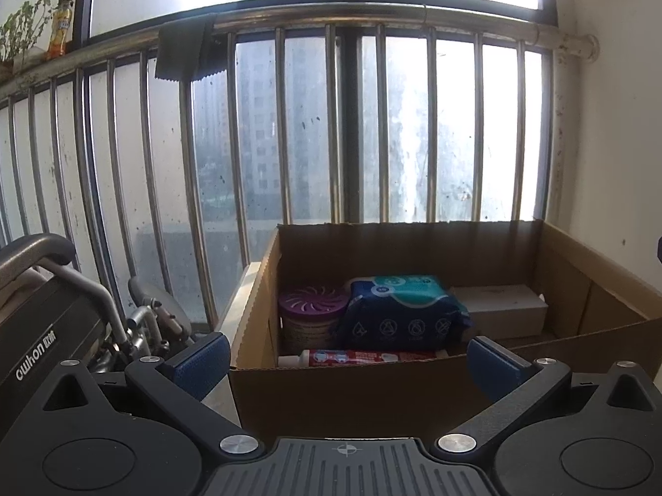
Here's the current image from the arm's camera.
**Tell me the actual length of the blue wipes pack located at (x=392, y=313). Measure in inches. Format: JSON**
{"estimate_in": 4.7}

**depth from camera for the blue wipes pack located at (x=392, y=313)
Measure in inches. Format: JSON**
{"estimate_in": 13.6}

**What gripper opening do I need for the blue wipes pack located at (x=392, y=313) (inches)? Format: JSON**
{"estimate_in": 2.9}

